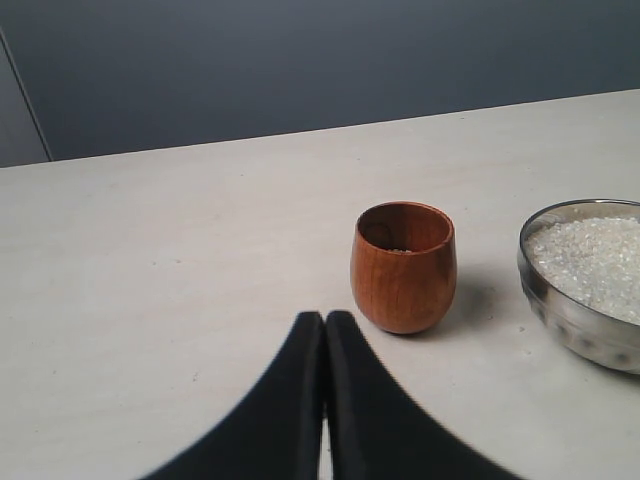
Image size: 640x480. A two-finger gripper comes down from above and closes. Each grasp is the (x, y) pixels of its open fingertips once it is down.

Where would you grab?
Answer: [[339, 258], [467, 265]]

